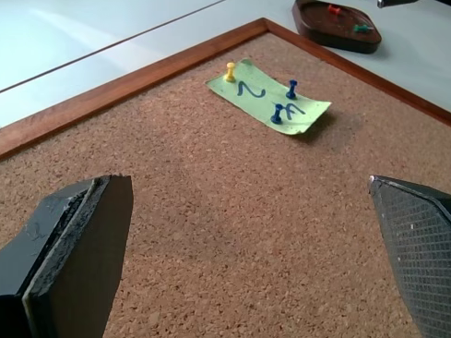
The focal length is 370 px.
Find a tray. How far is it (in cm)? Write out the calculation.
Position in the image: (336, 25)
Edge pixels: (293, 17), (381, 36)
Size in pixels = √((381 − 293)² + (36 − 17)²) = 90 px
Physical size ≈ 9.8 cm
Depth = focal length × physical size ÷ size in pixels = 370 × 9.8 ÷ 90 = 40.3 cm
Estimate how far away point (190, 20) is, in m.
0.360
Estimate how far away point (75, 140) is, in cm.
19.8
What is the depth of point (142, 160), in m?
0.196
